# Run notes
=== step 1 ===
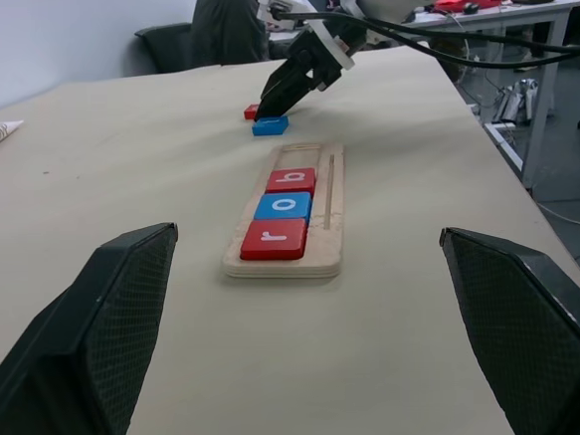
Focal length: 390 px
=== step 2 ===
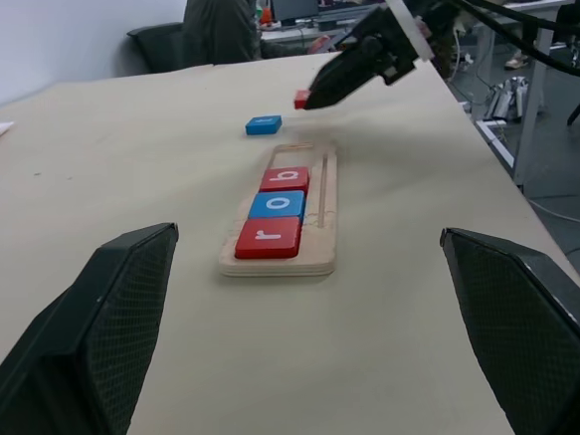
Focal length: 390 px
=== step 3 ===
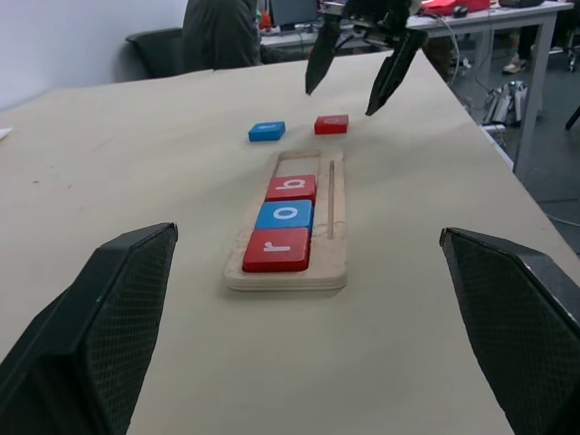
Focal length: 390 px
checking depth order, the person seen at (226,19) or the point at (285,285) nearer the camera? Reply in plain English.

Of the person seen at (226,19) and the point at (285,285), the lower depth value goes to the point at (285,285).

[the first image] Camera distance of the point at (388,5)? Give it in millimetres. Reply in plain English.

The point at (388,5) sits 336 mm from the camera.

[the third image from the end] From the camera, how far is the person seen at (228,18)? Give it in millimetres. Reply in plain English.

From where the picture was taken, the person seen at (228,18) is about 903 mm away.

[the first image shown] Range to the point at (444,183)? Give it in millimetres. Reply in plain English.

The depth of the point at (444,183) is 254 mm.

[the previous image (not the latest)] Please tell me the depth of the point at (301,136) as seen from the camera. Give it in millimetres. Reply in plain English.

The point at (301,136) is at a depth of 354 mm.

